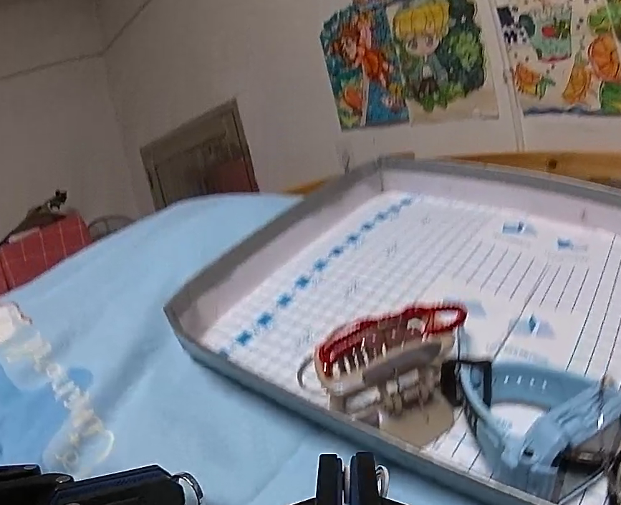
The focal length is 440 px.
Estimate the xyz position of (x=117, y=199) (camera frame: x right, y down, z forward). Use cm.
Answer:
(-110.2, -35.0, 238.1)

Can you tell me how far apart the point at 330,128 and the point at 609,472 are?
1315 mm

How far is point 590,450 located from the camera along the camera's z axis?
0.11m

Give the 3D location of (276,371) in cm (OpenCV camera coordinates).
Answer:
(-1.9, 6.5, 23.7)

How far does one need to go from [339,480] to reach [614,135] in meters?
1.00

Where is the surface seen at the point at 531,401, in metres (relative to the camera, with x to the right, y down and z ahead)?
(0.094, 0.059, 0.162)

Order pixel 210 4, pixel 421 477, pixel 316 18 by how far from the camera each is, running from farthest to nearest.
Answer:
pixel 210 4
pixel 316 18
pixel 421 477

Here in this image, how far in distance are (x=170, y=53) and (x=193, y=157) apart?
1.699 feet

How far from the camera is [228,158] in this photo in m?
1.77

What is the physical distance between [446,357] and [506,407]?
3.6cm

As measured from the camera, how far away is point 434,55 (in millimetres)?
1030

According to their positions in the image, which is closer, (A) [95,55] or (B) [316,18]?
(B) [316,18]

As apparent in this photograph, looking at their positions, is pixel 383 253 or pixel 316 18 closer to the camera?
pixel 383 253

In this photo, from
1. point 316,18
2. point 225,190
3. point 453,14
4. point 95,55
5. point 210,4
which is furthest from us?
point 95,55

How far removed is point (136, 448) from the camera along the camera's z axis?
0.22 m

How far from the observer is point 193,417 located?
233 millimetres

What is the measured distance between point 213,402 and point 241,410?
0.076ft

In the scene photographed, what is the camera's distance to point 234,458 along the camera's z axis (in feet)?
0.65

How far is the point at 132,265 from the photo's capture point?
0.39m

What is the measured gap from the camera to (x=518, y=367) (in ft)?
0.54

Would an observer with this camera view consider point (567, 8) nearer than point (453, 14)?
Yes

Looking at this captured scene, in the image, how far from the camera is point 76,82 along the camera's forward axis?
86.65 inches

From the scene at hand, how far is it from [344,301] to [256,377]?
0.09m
